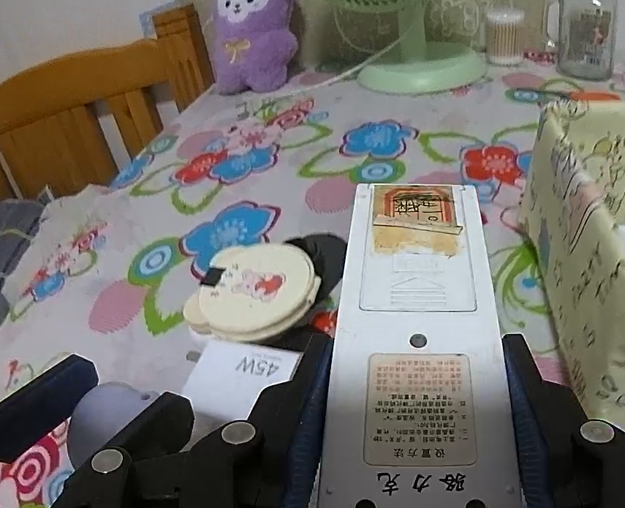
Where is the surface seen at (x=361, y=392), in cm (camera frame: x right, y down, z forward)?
(1.1, 3.3, 10.3)

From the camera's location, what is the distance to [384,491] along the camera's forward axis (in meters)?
0.09

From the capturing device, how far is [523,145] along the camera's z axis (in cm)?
37.2

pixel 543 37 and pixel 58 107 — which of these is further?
pixel 58 107

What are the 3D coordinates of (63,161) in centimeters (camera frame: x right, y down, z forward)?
(-58.9, -19.7, 91.8)

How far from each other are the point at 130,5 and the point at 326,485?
84.9cm

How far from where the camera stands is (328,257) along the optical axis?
30.9cm

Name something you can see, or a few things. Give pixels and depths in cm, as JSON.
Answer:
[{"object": "white remote", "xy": [417, 354], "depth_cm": 10.7}]

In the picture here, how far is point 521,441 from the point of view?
0.271 feet

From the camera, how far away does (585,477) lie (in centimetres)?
6.2

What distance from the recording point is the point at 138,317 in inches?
12.30

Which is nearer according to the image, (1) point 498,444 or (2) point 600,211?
(1) point 498,444

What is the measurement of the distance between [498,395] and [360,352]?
3.6cm

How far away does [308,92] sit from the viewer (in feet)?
1.90

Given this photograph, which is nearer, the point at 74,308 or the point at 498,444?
the point at 498,444

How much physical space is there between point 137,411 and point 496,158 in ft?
1.13

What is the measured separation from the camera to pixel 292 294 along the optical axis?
0.25 metres

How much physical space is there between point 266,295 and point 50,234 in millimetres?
491
